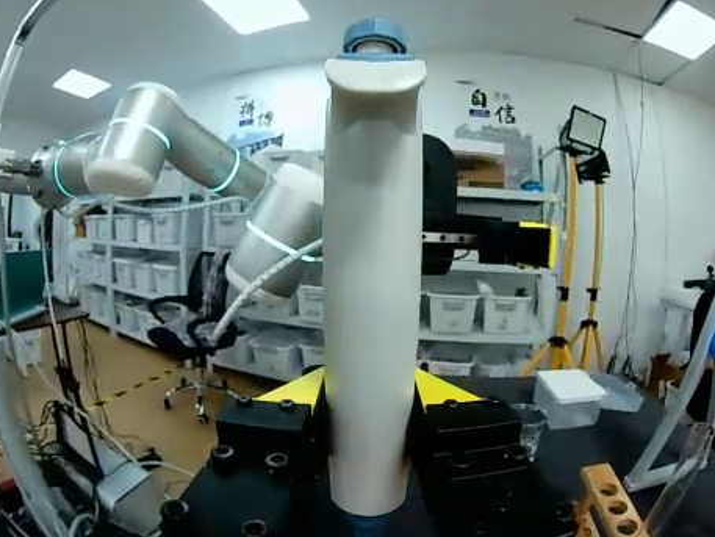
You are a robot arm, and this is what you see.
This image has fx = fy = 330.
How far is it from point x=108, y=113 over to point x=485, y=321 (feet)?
16

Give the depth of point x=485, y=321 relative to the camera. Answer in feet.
6

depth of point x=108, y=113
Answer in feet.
10

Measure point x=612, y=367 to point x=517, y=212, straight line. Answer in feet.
5

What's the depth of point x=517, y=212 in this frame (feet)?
7

